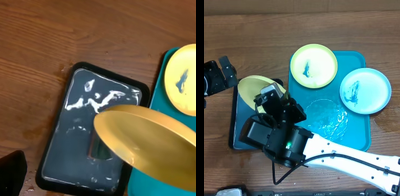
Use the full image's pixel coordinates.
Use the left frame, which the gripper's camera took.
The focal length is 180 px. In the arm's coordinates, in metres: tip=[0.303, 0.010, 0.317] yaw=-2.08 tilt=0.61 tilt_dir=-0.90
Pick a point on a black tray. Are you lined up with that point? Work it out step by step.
Black tray: at (74, 135)
Where the gripper would land if it went straight down: (75, 125)
Gap right in the image ≈ -0.004 m
Gap up in the image ≈ -0.020 m
Image right, in the arm's axes = (cos(yaw), sin(yaw)) = (cos(-2.08), sin(-2.08)) = (-0.487, -0.873)
Image up, in the arm's axes = (-sin(yaw), cos(yaw)) = (0.873, -0.487)
Move = gap right × image right + gap up × image up = -0.004 × (-0.487, -0.873) + (-0.020) × (0.873, -0.487) = (-0.016, 0.013) m
Goal = tip + move = (0.303, 0.010) + (-0.016, 0.013) = (0.287, 0.023) m
Length of the move = √((-0.016)² + 0.013²) = 0.021 m
Lined up (within 0.02 m)? 0.021 ≥ 0.02, so no
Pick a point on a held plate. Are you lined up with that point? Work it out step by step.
Held plate: at (157, 146)
Where the gripper would land if it went straight down: (75, 125)
Gap right in the image ≈ 0.110 m
Gap up in the image ≈ -0.022 m
Image right, in the arm's axes = (cos(yaw), sin(yaw)) = (cos(-2.08), sin(-2.08)) = (-0.487, -0.873)
Image up, in the arm's axes = (-sin(yaw), cos(yaw)) = (0.873, -0.487)
Move = gap right × image right + gap up × image up = 0.110 × (-0.487, -0.873) + (-0.022) × (0.873, -0.487) = (-0.073, -0.085) m
Goal = tip + move = (0.303, 0.010) + (-0.073, -0.085) = (0.230, -0.075) m
Length of the move = √((-0.073)² + (-0.085)²) = 0.112 m
Lined up (within 0.02 m)? 0.112 ≥ 0.02, so no
